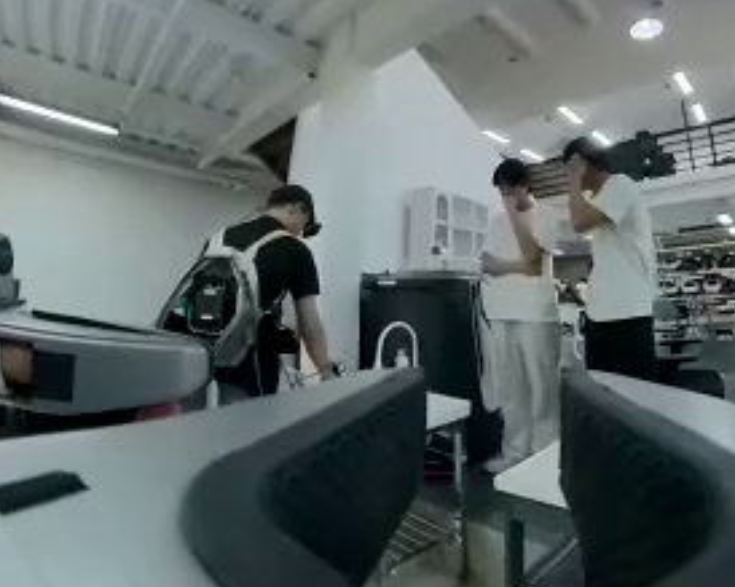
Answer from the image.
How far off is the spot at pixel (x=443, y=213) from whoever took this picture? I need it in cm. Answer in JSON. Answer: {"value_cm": 359.1}
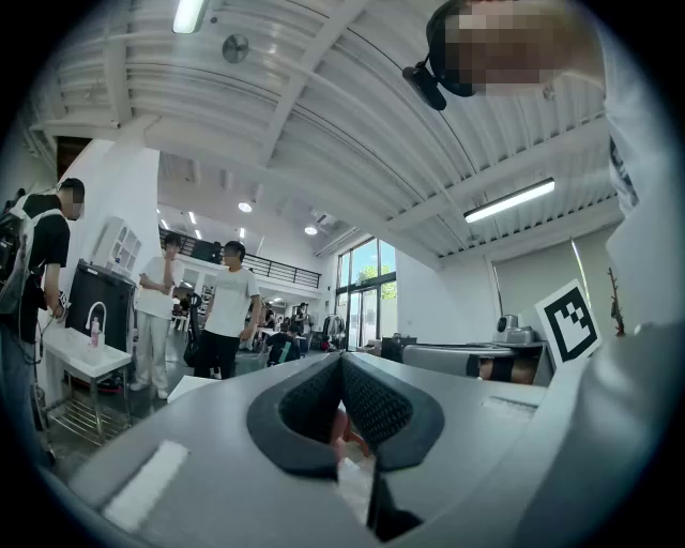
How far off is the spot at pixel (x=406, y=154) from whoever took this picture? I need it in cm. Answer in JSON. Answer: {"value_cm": 134.1}
